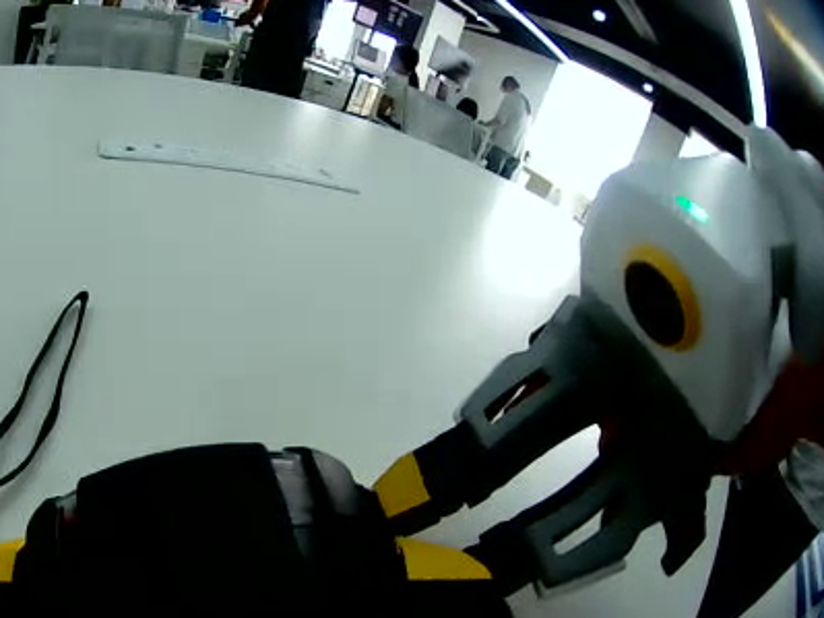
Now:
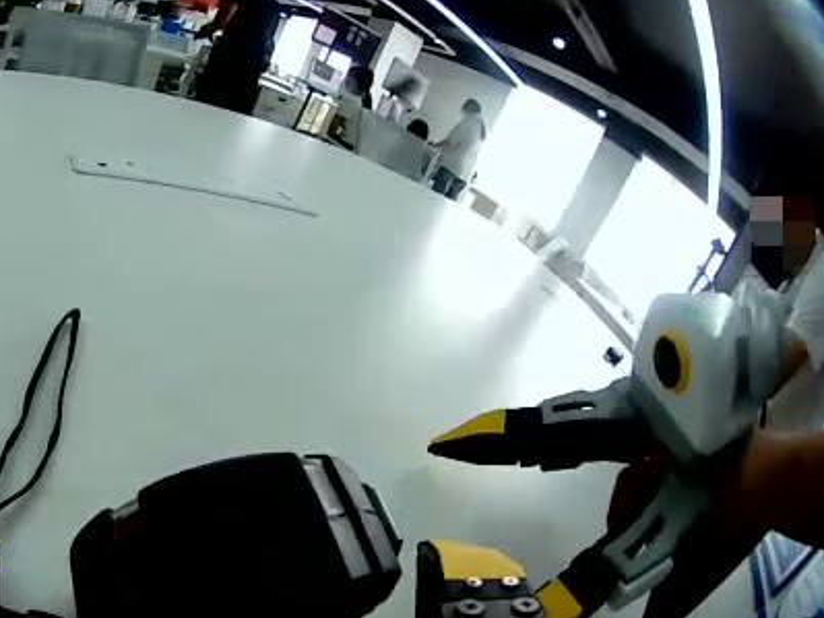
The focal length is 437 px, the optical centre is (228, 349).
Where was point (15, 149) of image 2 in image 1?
[43, 139]
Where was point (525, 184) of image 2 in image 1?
[578, 163]
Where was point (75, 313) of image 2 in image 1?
[83, 295]
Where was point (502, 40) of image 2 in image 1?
[543, 15]
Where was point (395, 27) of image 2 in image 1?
[436, 6]
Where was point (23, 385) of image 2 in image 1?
[27, 368]
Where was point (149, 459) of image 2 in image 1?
[148, 441]
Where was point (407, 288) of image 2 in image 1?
[456, 265]
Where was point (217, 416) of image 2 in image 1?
[233, 400]
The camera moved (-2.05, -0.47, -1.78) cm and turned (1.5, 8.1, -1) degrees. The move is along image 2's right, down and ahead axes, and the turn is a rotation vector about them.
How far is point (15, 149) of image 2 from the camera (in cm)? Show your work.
Same point in image 1: (43, 139)
Lens distortion: too large to triangulate
Depth ≈ 37.6 cm
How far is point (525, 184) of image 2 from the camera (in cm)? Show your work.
Same point in image 1: (578, 163)
Lens distortion: too large to triangulate
Depth ≈ 456.5 cm
